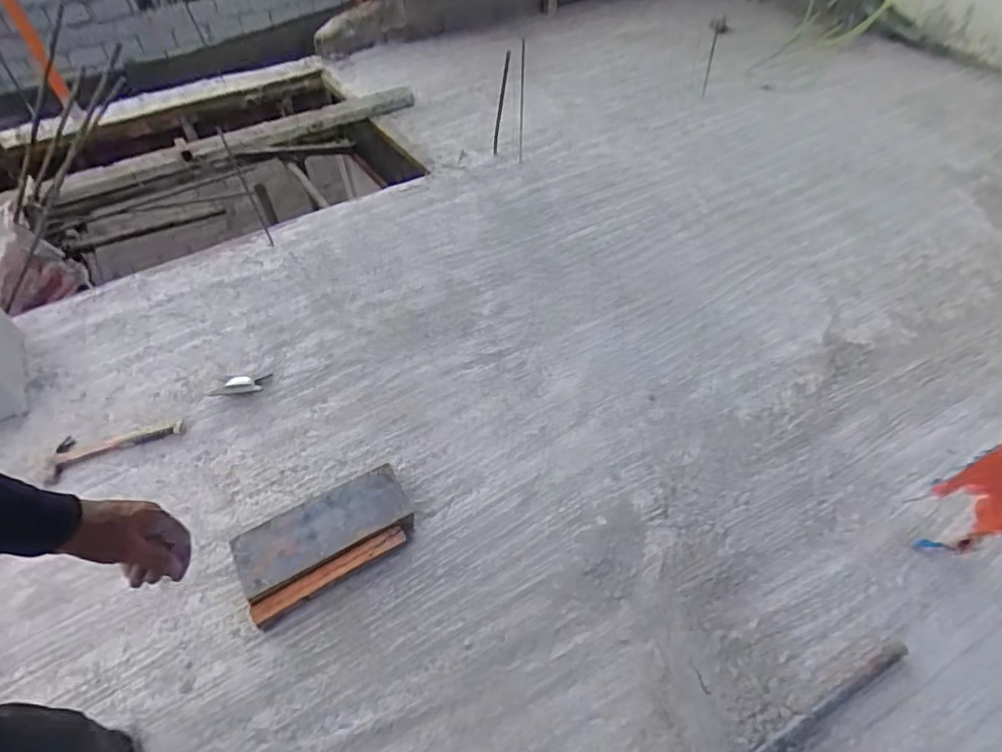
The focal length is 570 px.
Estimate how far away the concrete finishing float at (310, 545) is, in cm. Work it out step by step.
Edges: (242, 586), (411, 501)
Real span across the line of sight ≈ 39.7 cm
Span in pixels = √((411 - 242)² + (586 - 501)²) = 189 px
Distance = focal length · real span / span in pixels = 570 · 39.7 / 189 = 119.7 cm
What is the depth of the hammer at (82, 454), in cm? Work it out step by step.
Edges: (44, 477), (183, 421)
Real span across the line of sight ≈ 36.8 cm
Span in pixels = √((183 - 44)² + (477 - 421)²) = 150 px
Distance = focal length · real span / span in pixels = 570 · 36.8 / 150 = 139.8 cm
